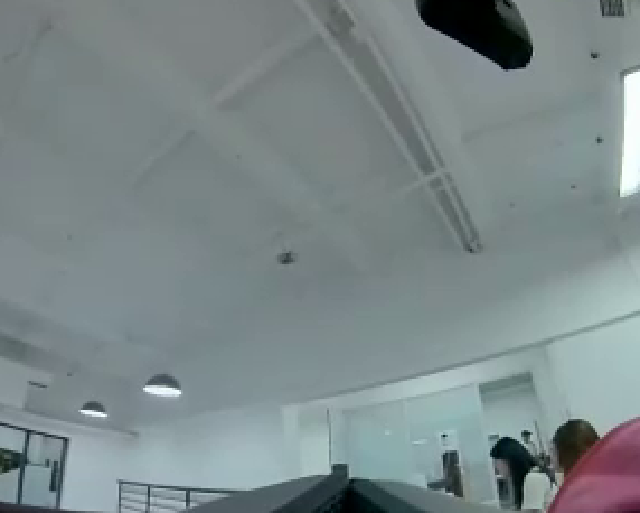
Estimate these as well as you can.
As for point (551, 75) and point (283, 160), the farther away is point (283, 160).
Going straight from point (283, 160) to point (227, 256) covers 1.52 m.
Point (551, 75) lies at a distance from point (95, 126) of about 3.53 m.
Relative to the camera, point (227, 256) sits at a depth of 3.96 m.
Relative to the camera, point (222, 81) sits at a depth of 2.34 m.
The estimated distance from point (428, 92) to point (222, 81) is 1.44 m.
